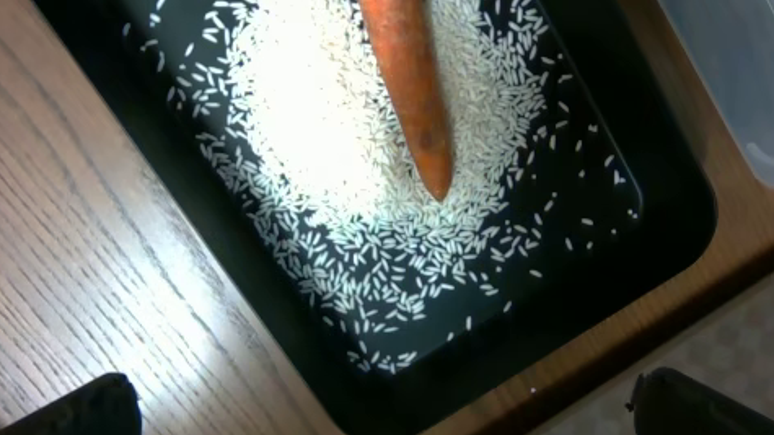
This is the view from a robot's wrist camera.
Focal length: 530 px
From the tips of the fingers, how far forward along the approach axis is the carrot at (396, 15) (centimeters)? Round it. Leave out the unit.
16
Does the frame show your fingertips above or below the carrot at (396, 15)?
Below.
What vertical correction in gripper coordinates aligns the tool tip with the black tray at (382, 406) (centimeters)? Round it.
12 down
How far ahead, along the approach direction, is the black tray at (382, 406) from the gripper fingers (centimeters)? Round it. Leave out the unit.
11
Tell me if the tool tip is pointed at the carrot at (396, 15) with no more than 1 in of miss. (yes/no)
No.
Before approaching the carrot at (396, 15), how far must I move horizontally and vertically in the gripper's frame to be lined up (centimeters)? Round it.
1 right; 5 up
